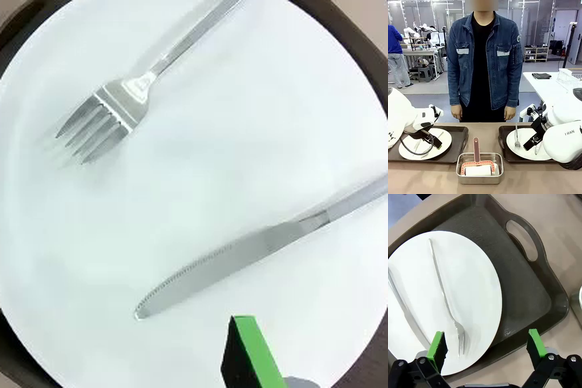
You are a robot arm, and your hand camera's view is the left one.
the fork near (136, 88) camera depth (centimeters):
24.6
distance camera to the spot at pixel (73, 84) (centimeters):
23.4
the knife near (280, 242) observed depth (centimeters):
26.7
3D dist the fork near (136, 88) to the knife near (280, 242) (centimeters):
11.5
the spot at pixel (360, 334) distance from lens (centimeters):
27.8
